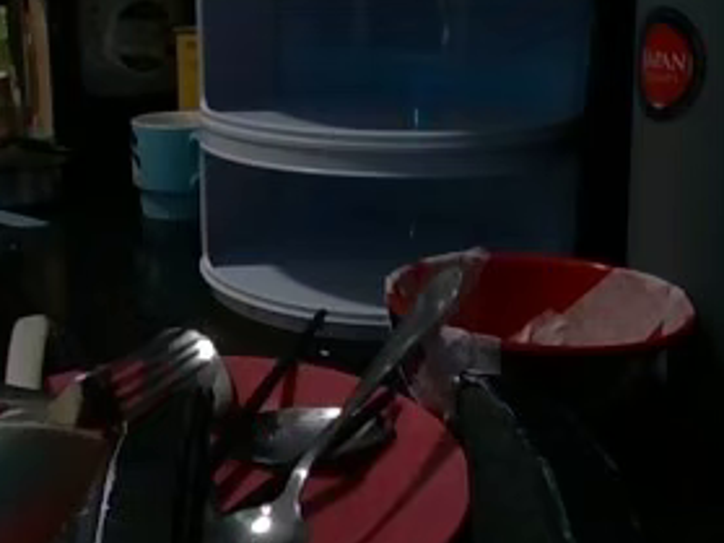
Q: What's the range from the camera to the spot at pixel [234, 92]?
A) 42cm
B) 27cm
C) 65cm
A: C) 65cm
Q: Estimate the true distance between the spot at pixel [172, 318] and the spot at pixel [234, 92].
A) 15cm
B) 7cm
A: A) 15cm
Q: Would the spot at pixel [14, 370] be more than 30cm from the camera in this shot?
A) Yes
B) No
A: A) Yes
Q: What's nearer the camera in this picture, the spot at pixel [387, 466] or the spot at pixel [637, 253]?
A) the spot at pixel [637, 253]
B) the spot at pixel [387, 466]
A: B) the spot at pixel [387, 466]
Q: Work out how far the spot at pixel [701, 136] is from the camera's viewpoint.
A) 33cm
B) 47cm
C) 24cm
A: B) 47cm
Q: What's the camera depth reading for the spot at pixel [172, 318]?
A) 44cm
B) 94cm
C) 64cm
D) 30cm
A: C) 64cm
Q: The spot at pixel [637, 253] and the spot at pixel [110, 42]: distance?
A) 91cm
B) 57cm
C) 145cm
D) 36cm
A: B) 57cm
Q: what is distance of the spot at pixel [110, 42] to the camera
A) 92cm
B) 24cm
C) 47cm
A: A) 92cm
